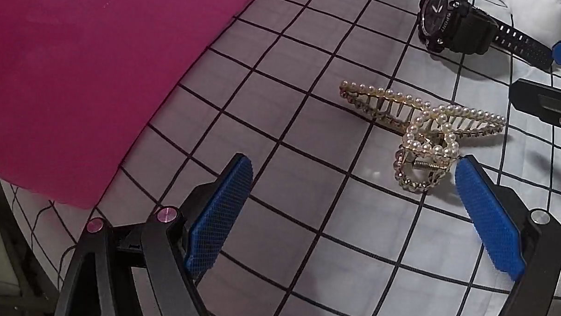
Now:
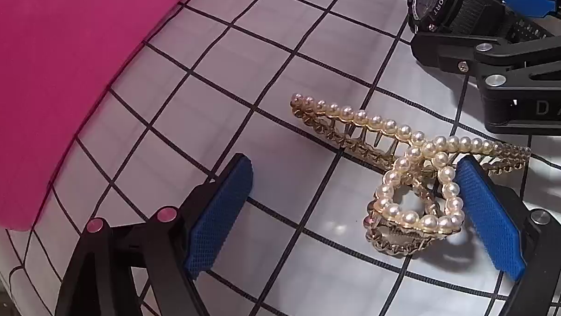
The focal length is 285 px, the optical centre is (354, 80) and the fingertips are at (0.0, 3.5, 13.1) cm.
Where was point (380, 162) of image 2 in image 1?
[401, 127]
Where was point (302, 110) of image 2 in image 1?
[347, 92]
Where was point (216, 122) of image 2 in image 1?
[280, 105]
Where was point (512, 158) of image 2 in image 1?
[494, 125]
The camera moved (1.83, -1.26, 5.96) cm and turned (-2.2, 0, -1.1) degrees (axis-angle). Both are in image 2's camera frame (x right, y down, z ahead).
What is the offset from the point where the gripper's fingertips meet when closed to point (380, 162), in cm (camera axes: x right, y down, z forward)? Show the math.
Match in image 1: (401, 127)
Lens distortion: small
Corrected for the turn = (401, 127) rotated by (2.2, 0, 1.1) degrees = (400, 117)
Disparity in y = 117 - 162 = -45 px
Pixels from centre = 117 - 80 = 37 px
Depth = (focal length · move down - pixels from centre · move ahead) / disparity = (285 · (-1.26) - 37 · 5.96) / (-45) = (-359.1 - 220.52) / (-45) = -579.62 / (-45) = 12.9 cm
Right of the camera = (x - centre x) · depth / focal length = (380 - 354) · 12.9 / 285 = 1.2 cm
Down from the camera = (y - centre y) · depth / focal length = (162 - 80) · 12.9 / 285 = 3.7 cm
From the fingertips = (right, down, depth) - fingertips = (1.2, 3.7, 12.9) - (0.0, 3.5, 13.1) = (1.2, 0.2, -0.2) cm
Would closing now pinch that exact spot? yes
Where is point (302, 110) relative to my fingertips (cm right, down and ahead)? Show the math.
Match in image 1: (347, 92)
Lens distortion: small
Corrected for the turn = (347, 92) rotated by (2.2, 0, 1.1) degrees = (347, 81)
Disparity in x = 347 - 302 = 45 px
Pixels from centre = 347 - 354 = -7 px
Depth = (focal length · move right - pixels from centre · move ahead) / disparity = (285 · 1.83 - (-7) · 5.96) / 45 = (521.55 - (-41.72)) / 45 = 563.27 / 45 = 12.5 cm
Right of the camera = (x - centre x) · depth / focal length = (302 - 354) · 12.5 / 285 = -2.3 cm
Down from the camera = (y - centre y) · depth / focal length = (110 - 80) · 12.5 / 285 = 1.3 cm
From the fingertips = (right, down, depth) - fingertips = (-2.3, 1.3, 12.5) - (0.0, 3.5, 13.1) = (-2.3, -2.2, -0.6) cm
Would closing now pinch that exact spot? no
